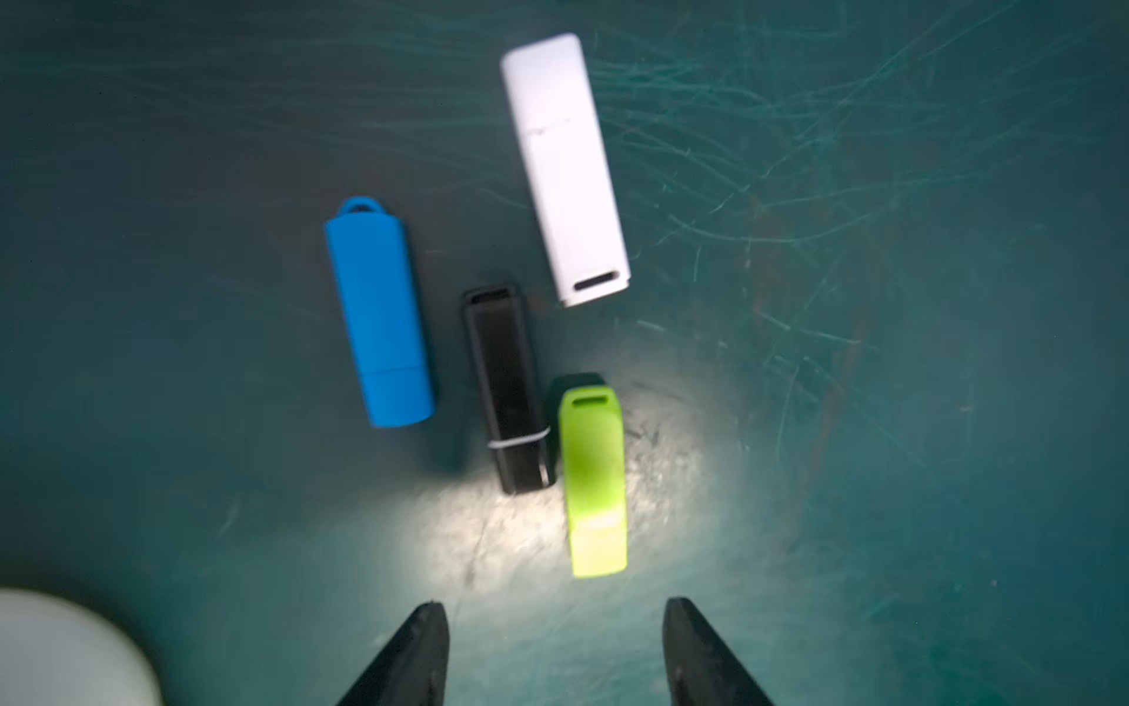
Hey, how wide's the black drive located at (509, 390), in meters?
Maybe 0.017 meters.
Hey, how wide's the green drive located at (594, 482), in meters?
Maybe 0.019 meters.
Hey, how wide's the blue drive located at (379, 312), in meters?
Maybe 0.019 meters.
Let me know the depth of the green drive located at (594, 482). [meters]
I'd say 0.119 meters.
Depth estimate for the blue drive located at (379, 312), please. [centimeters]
Maybe 10.4 centimeters.
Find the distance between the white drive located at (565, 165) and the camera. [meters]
Estimated at 0.101 meters.
